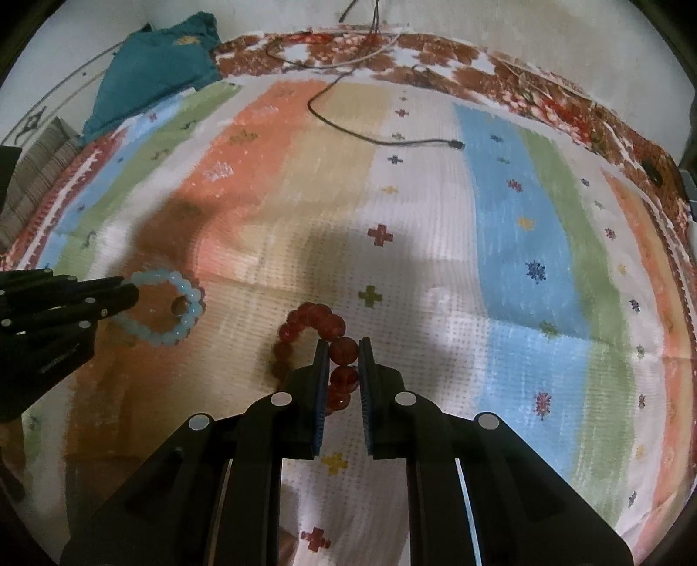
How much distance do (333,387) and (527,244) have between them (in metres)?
0.215

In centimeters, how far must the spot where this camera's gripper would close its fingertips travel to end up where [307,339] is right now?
4.8

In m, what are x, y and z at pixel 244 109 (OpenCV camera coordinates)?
(-0.158, -0.266, 0.322)

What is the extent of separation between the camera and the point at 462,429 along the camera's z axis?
67mm

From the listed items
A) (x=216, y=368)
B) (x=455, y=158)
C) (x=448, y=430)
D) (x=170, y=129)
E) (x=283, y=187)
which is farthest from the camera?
(x=170, y=129)

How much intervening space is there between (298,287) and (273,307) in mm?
23

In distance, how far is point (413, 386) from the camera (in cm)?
15.3

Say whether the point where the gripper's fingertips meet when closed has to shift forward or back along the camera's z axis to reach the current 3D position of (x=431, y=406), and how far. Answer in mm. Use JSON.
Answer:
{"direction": "back", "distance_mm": 56}

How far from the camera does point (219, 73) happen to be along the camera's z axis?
424mm

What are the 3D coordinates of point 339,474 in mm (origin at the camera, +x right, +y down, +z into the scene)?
(-5, 113, 131)

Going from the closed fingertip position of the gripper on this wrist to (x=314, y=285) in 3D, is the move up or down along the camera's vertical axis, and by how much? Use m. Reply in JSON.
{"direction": "up", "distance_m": 0.036}

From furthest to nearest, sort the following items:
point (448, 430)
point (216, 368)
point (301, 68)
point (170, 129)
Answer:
point (301, 68) > point (170, 129) > point (216, 368) > point (448, 430)

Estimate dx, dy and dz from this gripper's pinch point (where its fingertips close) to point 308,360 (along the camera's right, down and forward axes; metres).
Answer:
(-0.026, 0.011, 0.034)

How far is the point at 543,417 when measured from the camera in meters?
0.136

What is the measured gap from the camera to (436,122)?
307mm

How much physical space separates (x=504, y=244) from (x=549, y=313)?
7.2cm

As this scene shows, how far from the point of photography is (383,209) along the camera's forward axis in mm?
222

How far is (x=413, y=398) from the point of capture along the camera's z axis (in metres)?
0.077

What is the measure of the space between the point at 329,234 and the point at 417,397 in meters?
0.154

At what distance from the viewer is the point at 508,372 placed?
15.1 centimetres

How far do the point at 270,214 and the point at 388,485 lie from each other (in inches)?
8.78

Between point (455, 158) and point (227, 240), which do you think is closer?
point (227, 240)

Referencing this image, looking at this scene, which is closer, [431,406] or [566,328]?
[431,406]

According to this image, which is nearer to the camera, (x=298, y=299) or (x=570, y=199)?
(x=298, y=299)

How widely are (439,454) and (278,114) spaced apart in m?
0.395

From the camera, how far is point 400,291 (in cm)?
18.2

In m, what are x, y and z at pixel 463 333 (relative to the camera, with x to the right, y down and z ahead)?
(0.076, 0.032, 0.163)
